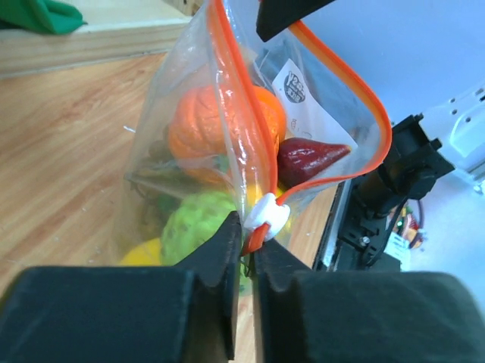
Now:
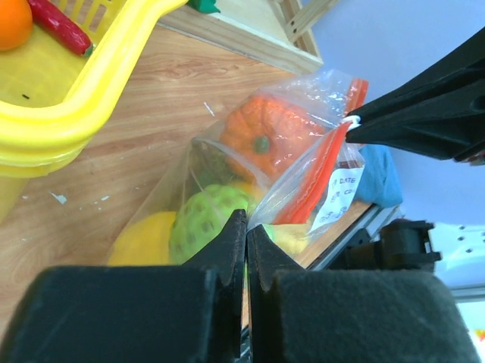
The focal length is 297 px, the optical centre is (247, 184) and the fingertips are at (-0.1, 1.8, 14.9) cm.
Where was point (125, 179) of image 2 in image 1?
[73, 259]
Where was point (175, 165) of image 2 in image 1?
[121, 210]
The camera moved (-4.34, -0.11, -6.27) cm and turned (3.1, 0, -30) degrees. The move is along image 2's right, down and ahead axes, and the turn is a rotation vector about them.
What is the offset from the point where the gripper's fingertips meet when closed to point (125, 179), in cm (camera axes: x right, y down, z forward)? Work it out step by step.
Match in image 1: (73, 259)
Lens distortion: small
With the camera's turn undone = (73, 259) rotated by (-3.1, 0, 30) degrees = (53, 177)
Parallax in x = 53 - 125 = -72 px
Pixels from centre = 53 - 247 = -194 px
Depth = (focal length · move right - pixels from centre · move ahead) / parallax = (297 · (-4.34) - (-194) · (-6.27)) / (-72) = (-1288.98 - 1216.38) / (-72) = -2505.36 / (-72) = 34.8 cm
Right of the camera = (x - centre x) · depth / focal length = (125 - 247) · 34.8 / 297 = -14.3 cm
Down from the camera = (y - centre y) · depth / focal length = (179 - 184) · 34.8 / 297 = -0.6 cm
Offset = (right, down, depth) - fingertips = (-14.3, -0.6, 34.8) - (-0.1, 1.8, 14.9) = (-14.2, -2.4, 19.9) cm
If I closed now, would that point be between the fingertips? no
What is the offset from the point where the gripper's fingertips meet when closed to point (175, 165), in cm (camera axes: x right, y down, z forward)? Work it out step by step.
Match in image 1: (121, 210)
Lens distortion: small
With the camera's turn undone = (121, 210) rotated by (-3.1, 0, 30) degrees = (121, 159)
Parallax in x = 121 - 175 = -54 px
Pixels from centre = 121 - 247 = -126 px
Depth = (focal length · move right - pixels from centre · move ahead) / parallax = (297 · (-4.34) - (-126) · (-6.27)) / (-54) = (-1288.98 - 790.02) / (-54) = -2079 / (-54) = 38.5 cm
Right of the camera = (x - centre x) · depth / focal length = (175 - 247) · 38.5 / 297 = -9.3 cm
Down from the camera = (y - centre y) · depth / focal length = (165 - 184) · 38.5 / 297 = -2.5 cm
Offset = (right, down, depth) - fingertips = (-9.3, -2.5, 38.5) - (-0.1, 1.8, 14.9) = (-9.2, -4.3, 23.6) cm
If I closed now, would that point be between the fingertips? no
